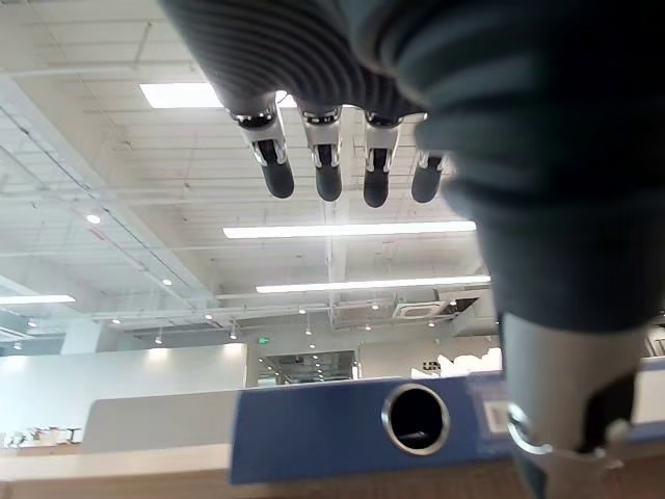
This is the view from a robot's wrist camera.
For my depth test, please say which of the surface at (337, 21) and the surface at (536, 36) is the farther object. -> The surface at (337, 21) is the more distant one.
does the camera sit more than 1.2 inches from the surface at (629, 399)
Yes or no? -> Yes.
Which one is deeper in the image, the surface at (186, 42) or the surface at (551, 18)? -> The more distant is the surface at (186, 42).
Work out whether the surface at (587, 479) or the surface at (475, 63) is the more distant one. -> That's the surface at (587, 479).
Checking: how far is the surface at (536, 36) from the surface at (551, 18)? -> About 0.1 inches apart.
